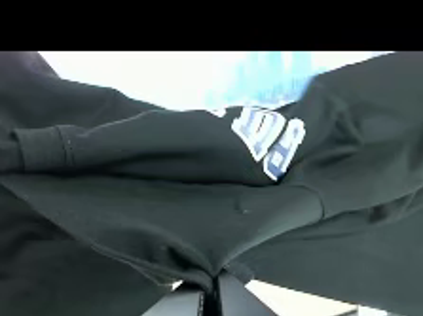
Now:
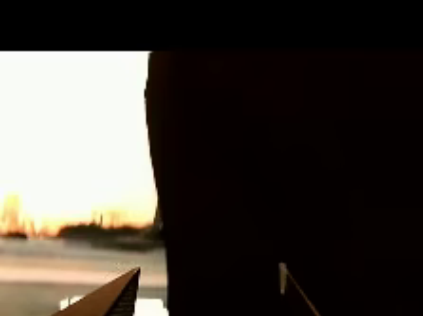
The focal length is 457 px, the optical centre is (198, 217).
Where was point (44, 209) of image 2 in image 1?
out of view
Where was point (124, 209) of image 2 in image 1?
out of view
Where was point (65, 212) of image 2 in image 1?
out of view
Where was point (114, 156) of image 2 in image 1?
out of view
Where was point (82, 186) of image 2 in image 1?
out of view
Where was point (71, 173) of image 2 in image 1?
out of view
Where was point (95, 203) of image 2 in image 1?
out of view
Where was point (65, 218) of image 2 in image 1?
out of view
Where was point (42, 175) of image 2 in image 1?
out of view
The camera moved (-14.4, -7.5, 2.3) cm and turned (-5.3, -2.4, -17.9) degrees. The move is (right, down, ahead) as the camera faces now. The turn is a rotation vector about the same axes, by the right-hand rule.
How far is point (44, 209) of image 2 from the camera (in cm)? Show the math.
In image 1: out of view, so can't triangulate
Estimated depth ≈ 24.0 cm
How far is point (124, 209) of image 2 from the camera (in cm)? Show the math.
In image 1: out of view, so can't triangulate
Estimated depth ≈ 25.2 cm
